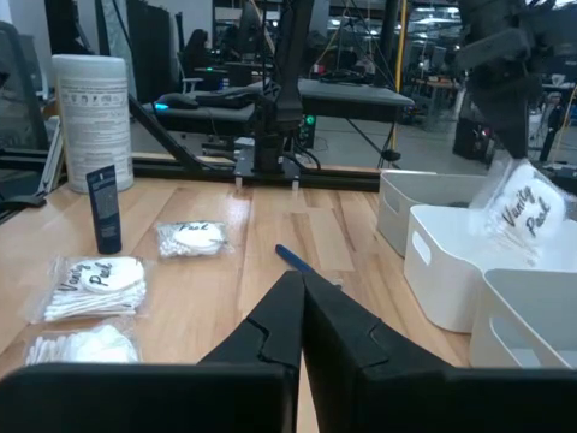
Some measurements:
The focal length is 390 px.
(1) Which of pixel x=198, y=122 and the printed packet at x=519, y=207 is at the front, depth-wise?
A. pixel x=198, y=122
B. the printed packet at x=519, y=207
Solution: B
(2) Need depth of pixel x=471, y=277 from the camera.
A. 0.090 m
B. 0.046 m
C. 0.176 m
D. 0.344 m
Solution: D
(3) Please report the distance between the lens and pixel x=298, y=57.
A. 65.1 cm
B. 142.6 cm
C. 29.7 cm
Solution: A
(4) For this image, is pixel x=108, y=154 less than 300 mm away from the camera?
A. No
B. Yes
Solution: A
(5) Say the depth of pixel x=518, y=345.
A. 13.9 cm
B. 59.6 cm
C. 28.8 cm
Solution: C
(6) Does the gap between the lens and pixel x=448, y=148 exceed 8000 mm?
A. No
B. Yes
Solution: A
